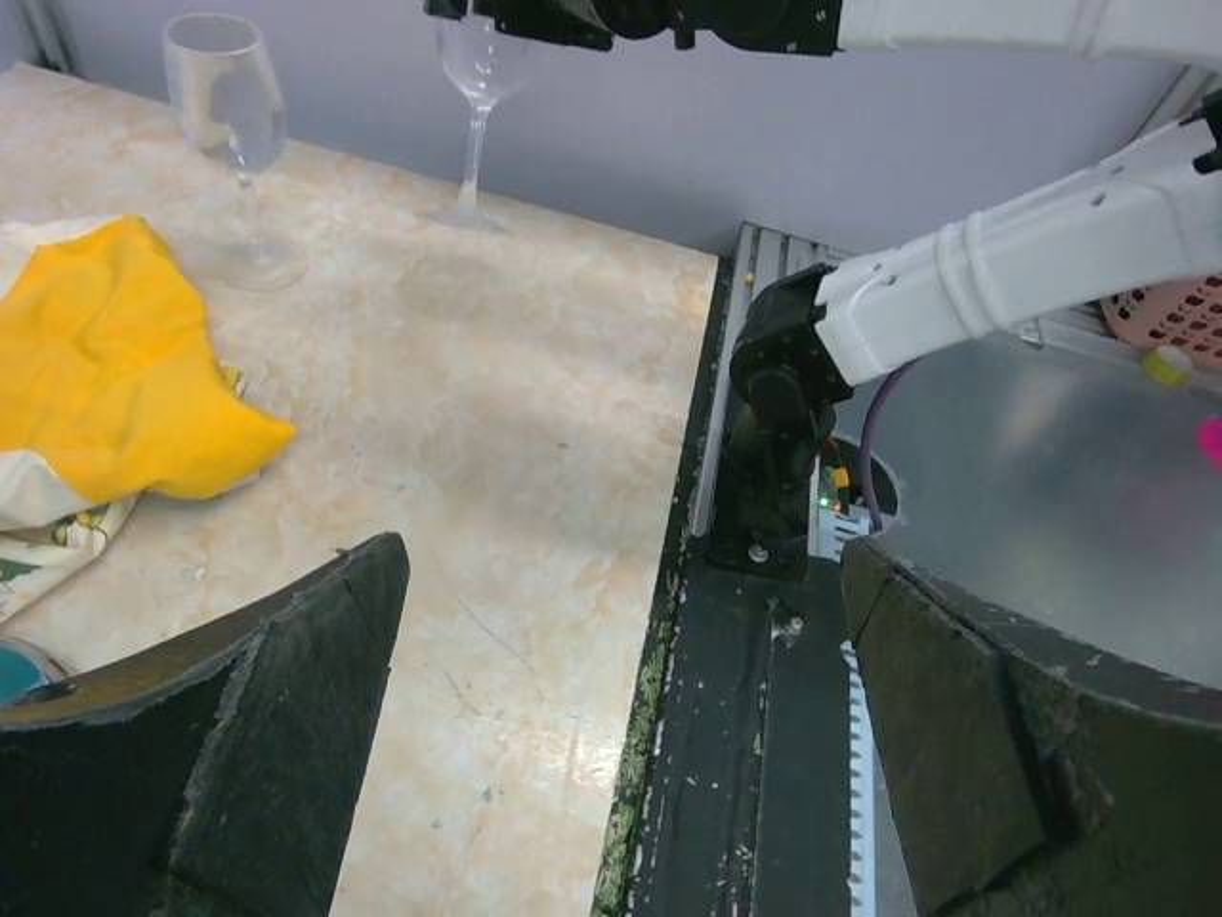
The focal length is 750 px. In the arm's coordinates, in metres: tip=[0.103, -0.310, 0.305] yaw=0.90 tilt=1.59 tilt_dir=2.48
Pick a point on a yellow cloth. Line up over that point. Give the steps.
Yellow cloth: at (117, 392)
Where the gripper would land: (544, 881)
Offset right in the picture: about -0.282 m
Offset up in the picture: about 0.237 m
Picture right, in the arm's axes = (cos(yaw), sin(yaw)) = (cos(0.90), sin(0.90)) = (0.622, 0.783)
Picture up, in the arm's axes = (-sin(yaw), cos(yaw)) = (-0.783, 0.622)
Move = offset right * picture right + offset up * picture up = -0.282 * (0.622, 0.783) + 0.237 * (-0.783, 0.622) = (-0.361, -0.073) m
New position = tip + move = (0.103, -0.310) + (-0.361, -0.073) = (-0.258, -0.383) m
Distance to move = sqrt((-0.361)^2 + (-0.073)^2) = 0.368 m
Lined up to begin with (within 0.02 m)? 0.368 >= 0.02, so no
